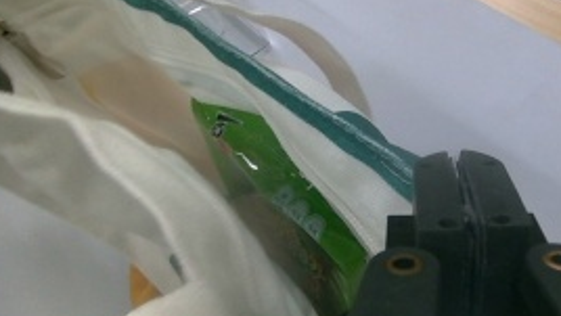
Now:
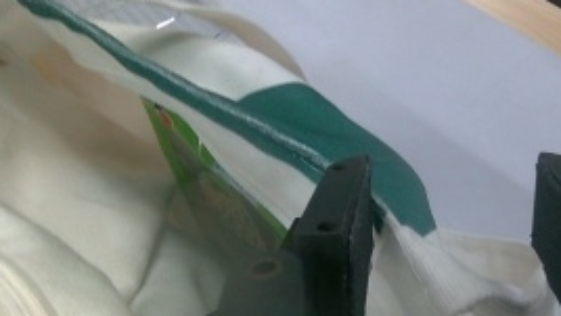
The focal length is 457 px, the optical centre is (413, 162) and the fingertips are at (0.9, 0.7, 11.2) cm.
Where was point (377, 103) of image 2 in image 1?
[419, 111]
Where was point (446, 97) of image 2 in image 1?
[484, 104]
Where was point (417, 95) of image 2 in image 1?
[456, 102]
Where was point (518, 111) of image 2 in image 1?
[556, 118]
